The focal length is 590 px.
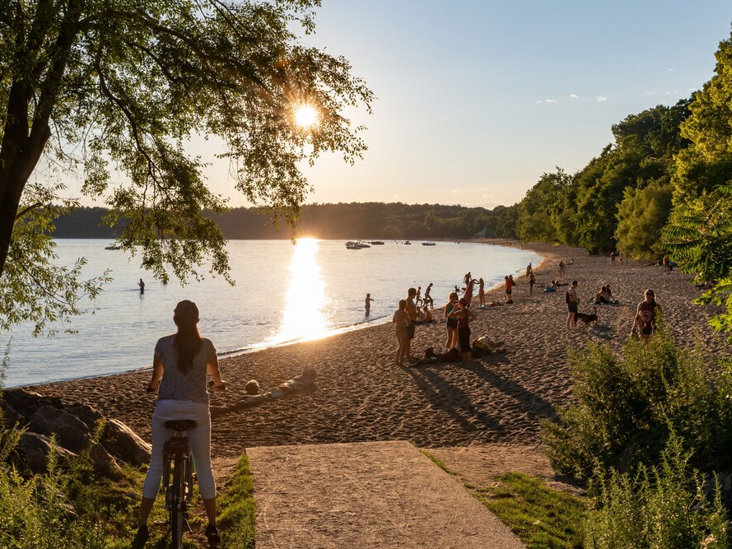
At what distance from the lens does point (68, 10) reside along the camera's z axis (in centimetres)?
794

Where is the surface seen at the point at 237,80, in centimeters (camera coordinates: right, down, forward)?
(-216, -326, 996)

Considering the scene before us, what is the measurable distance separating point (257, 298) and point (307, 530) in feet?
178

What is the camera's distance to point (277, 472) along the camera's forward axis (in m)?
7.52

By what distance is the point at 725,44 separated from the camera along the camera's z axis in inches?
1434

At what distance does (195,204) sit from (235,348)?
62.4 ft

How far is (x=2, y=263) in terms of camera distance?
896 cm

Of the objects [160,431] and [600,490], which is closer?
[160,431]

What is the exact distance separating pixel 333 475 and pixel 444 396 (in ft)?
20.9

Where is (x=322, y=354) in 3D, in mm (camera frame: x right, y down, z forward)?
(-1598, 2924, 21720)

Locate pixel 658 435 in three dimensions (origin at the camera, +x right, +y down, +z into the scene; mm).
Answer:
(3524, 1936, 7154)

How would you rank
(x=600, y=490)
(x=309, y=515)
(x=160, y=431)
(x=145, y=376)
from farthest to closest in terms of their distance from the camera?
(x=145, y=376) > (x=600, y=490) > (x=309, y=515) > (x=160, y=431)

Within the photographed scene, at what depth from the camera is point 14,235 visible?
11.6 m

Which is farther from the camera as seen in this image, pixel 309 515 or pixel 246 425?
pixel 246 425

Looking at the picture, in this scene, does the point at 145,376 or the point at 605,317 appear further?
the point at 605,317

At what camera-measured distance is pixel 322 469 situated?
7.62m

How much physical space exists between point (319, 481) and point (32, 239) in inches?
324

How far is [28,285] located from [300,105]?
21.9 feet

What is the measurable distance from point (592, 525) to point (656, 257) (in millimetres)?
64459

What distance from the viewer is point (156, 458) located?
5064 mm

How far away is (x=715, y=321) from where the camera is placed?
23.1ft

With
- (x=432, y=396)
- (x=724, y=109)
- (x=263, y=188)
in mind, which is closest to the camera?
(x=263, y=188)

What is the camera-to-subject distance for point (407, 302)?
17.0 m
